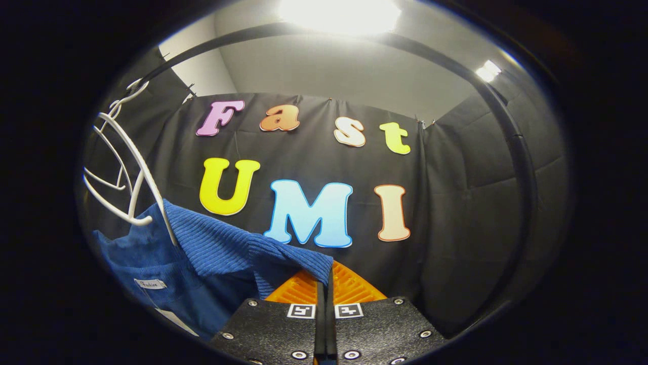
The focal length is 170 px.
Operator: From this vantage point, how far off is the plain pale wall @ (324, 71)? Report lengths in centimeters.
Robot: approx. 177.3 cm
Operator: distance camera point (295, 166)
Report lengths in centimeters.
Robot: approx. 71.9 cm
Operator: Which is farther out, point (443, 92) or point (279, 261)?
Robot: point (443, 92)
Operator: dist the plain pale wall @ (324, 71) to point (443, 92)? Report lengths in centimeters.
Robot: approx. 190.1 cm
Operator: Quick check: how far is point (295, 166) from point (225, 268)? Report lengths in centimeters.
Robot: approx. 63.0 cm
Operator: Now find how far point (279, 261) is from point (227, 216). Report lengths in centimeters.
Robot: approx. 61.2 cm
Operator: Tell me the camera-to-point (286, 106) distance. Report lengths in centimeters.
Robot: approx. 85.7 cm
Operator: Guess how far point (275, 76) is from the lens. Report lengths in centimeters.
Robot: approx. 187.6 cm
